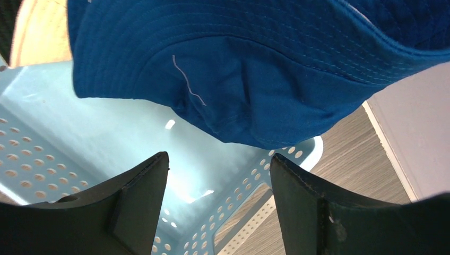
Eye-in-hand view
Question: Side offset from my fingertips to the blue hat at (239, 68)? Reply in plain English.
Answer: Something like 1.5 cm right.

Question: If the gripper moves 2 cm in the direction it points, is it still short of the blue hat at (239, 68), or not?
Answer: Yes.

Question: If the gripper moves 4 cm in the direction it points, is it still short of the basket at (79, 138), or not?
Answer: Yes.

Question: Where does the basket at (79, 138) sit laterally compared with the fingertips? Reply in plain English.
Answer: 16.2 cm left or so.

